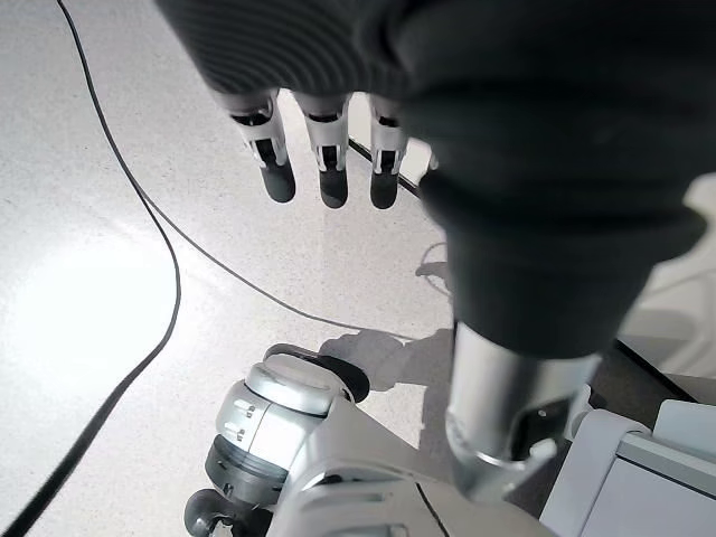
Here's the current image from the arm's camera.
Operator: Estimate how far from the lens the floor at (x=101, y=280) is. Give it in cm. Answer in a sentence.
Robot: In camera coordinates, the floor at (x=101, y=280) has a depth of 57.9 centimeters.
Operator: camera to the spot at pixel (x=180, y=194) distance pls
Give it in cm. Answer in a sentence.
Robot: The z-distance from the camera to the spot at pixel (x=180, y=194) is 61.6 centimeters.
Operator: How far does the spot at pixel (x=185, y=116) lie from the point of view of this shot (cm)? Answer in a sentence.
Robot: Looking through the camera, the spot at pixel (x=185, y=116) is about 63.3 centimeters away.
Operator: what is distance of the spot at pixel (x=649, y=489) to the camera
Give it in cm. Answer in a sentence.
Robot: The spot at pixel (x=649, y=489) has a depth from the camera of 44.0 centimeters.
Operator: Is the spot at pixel (x=186, y=474) more than 100 centimeters from where the picture was taken?
Robot: No.
Operator: Give me the depth of the spot at pixel (x=672, y=515). Give it in cm. Answer in a sentence.
Robot: The spot at pixel (x=672, y=515) lies at roughly 40.2 centimeters from the camera.
Operator: Find the real distance, not the image one, between the spot at pixel (x=623, y=386) and the floor at (x=101, y=280). Give it in cm. Answer in a sentence.
Robot: The segment joining the spot at pixel (x=623, y=386) and the floor at (x=101, y=280) has a length of 99.5 centimeters.
